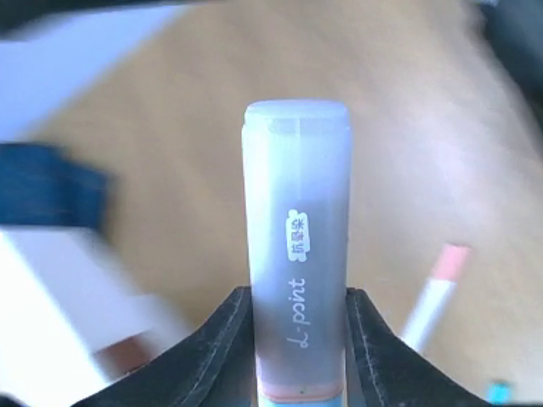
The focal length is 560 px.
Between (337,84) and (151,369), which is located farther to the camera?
(337,84)

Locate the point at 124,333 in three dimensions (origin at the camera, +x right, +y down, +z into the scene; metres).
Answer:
(-0.090, 0.081, 0.351)

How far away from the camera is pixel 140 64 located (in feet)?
2.030

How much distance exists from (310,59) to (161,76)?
6.99 inches

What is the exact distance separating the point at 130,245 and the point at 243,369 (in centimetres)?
52.9

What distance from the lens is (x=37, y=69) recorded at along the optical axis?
2.267 ft

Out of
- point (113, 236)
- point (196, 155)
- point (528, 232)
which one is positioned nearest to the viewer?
point (528, 232)

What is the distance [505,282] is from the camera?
410 millimetres

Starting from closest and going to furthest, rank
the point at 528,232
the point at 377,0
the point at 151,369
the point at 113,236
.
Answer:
1. the point at 151,369
2. the point at 528,232
3. the point at 377,0
4. the point at 113,236

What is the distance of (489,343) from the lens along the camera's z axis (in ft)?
1.361

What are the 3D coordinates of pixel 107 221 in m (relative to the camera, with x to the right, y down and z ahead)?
(-0.181, 0.020, 0.636)

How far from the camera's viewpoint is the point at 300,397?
0.464 feet

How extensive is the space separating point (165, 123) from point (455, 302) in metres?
0.345

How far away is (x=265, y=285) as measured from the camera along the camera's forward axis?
136 millimetres

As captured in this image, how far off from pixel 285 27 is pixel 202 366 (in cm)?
47.2

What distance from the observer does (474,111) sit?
1.403 feet

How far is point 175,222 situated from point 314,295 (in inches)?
18.24

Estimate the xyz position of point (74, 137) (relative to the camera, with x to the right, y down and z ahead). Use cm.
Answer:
(-22.6, -7.6, 66.9)

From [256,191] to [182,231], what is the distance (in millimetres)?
456

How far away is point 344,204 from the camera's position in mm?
131

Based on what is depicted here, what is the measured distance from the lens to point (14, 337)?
45.5 centimetres

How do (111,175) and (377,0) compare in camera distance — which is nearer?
(377,0)

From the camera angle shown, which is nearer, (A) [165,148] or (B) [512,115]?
(B) [512,115]
